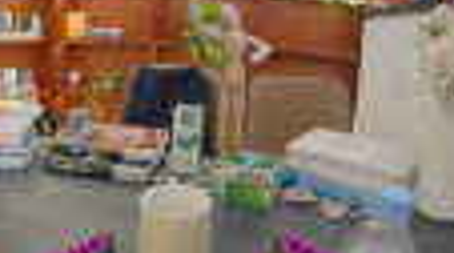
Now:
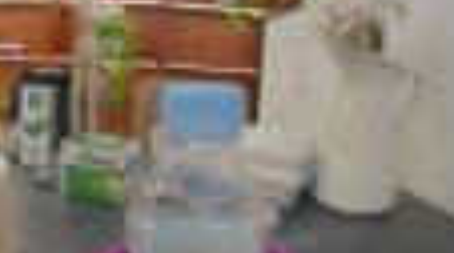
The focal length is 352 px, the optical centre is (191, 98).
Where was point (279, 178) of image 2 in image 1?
[388, 191]
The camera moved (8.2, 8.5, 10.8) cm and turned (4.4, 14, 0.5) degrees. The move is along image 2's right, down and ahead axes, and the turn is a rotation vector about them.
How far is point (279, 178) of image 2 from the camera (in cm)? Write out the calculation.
Same point in image 1: (388, 191)
Lens distortion: too large to triangulate
Depth by eye: about 43.0 cm
